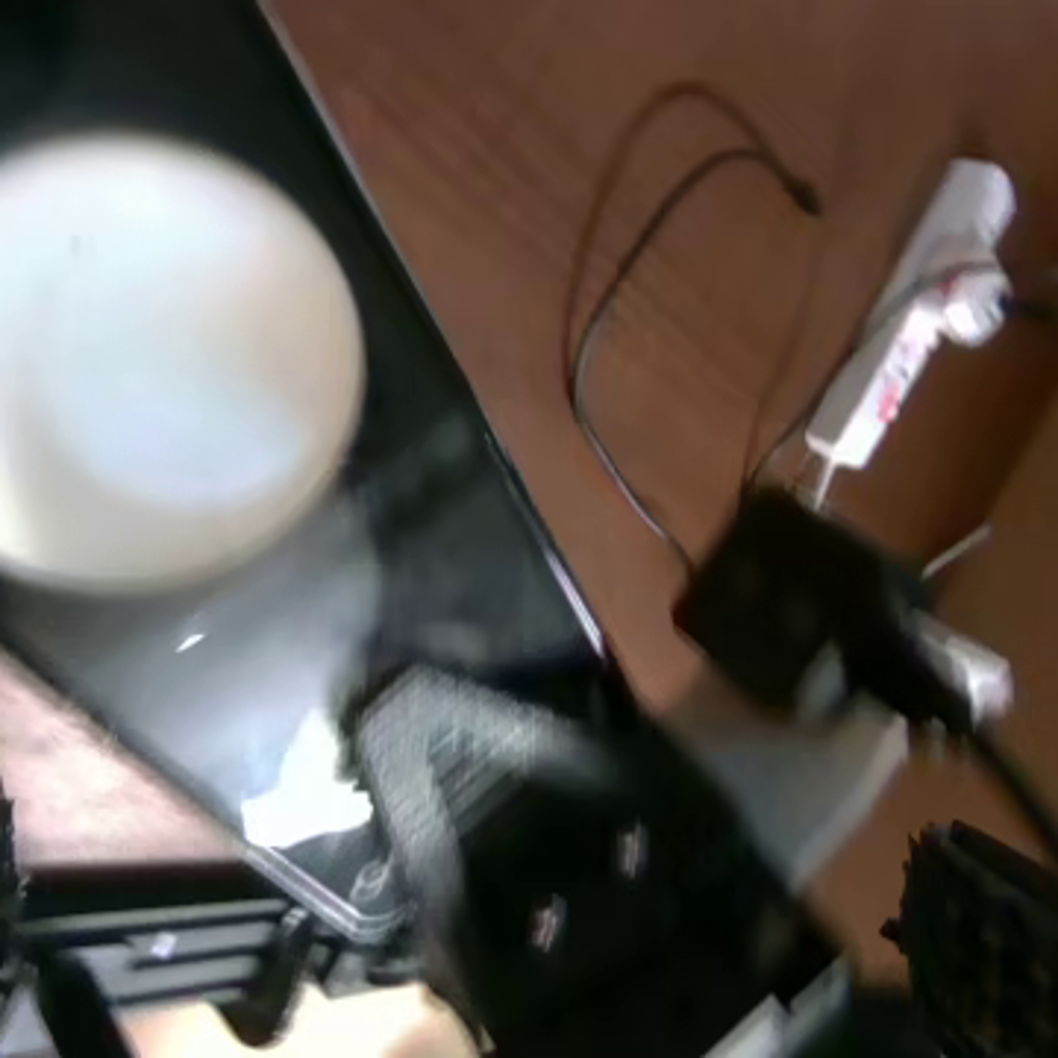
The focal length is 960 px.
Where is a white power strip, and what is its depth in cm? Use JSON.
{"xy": [941, 295], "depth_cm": 58.7}
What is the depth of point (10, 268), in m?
0.10
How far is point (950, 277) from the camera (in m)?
0.58
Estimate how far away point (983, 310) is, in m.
0.59
